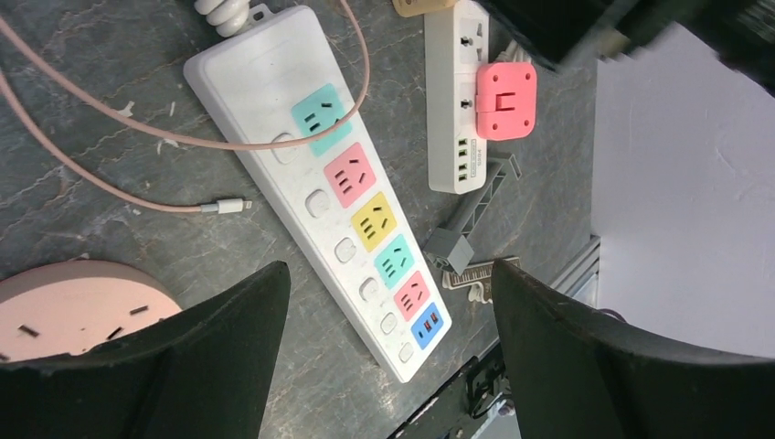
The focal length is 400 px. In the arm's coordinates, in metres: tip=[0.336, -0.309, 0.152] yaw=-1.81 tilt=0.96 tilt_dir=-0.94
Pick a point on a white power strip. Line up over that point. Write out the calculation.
White power strip: pixel (265, 80)
Where the gripper would land: (239, 217)
Gap right in the image ~ 0.007 m
Gap up in the image ~ 0.080 m
Image right, in the arm's axes = (cos(yaw), sin(yaw)) = (cos(-1.81), sin(-1.81)) = (-0.237, -0.972)
Image up, in the arm's axes = (-sin(yaw), cos(yaw)) = (0.972, -0.237)
Move = gap right * image right + gap up * image up = 0.007 * (-0.237, -0.972) + 0.080 * (0.972, -0.237) = (0.076, -0.026) m
New position = tip + move = (0.336, -0.309) + (0.076, -0.026) = (0.412, -0.335) m
Length of the move = sqrt(0.076**2 + (-0.026)**2) = 0.080 m
Lined up already (within 0.02 m)? 0.080 >= 0.02, so no
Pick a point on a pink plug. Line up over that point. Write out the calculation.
Pink plug: pixel (507, 80)
Where the gripper would land: (239, 217)
Gap right in the image ~ 0.217 m
Gap up in the image ~ 0.097 m
Image right, in the arm's axes = (cos(yaw), sin(yaw)) = (cos(-1.81), sin(-1.81)) = (-0.237, -0.972)
Image up, in the arm's axes = (-sin(yaw), cos(yaw)) = (0.972, -0.237)
Move = gap right * image right + gap up * image up = 0.217 * (-0.237, -0.972) + 0.097 * (0.972, -0.237) = (0.043, -0.234) m
New position = tip + move = (0.336, -0.309) + (0.043, -0.234) = (0.379, -0.543) m
Length of the move = sqrt(0.043**2 + (-0.234)**2) = 0.238 m
Lined up already (within 0.02 m)? 0.238 >= 0.02, so no
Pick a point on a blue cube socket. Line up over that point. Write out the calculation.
Blue cube socket: pixel (429, 324)
Where the gripper would land: (239, 217)
Gap right in the image ~ 0.154 m
Gap up in the image ~ -0.117 m
Image right, in the arm's axes = (cos(yaw), sin(yaw)) = (cos(-1.81), sin(-1.81)) = (-0.237, -0.972)
Image up, in the arm's axes = (-sin(yaw), cos(yaw)) = (0.972, -0.237)
Move = gap right * image right + gap up * image up = 0.154 * (-0.237, -0.972) + (-0.117) * (0.972, -0.237) = (-0.150, -0.122) m
New position = tip + move = (0.336, -0.309) + (-0.150, -0.122) = (0.186, -0.431) m
Length of the move = sqrt((-0.150)**2 + (-0.122)**2) = 0.193 m
Lined up already (within 0.02 m)? 0.193 >= 0.02, so no
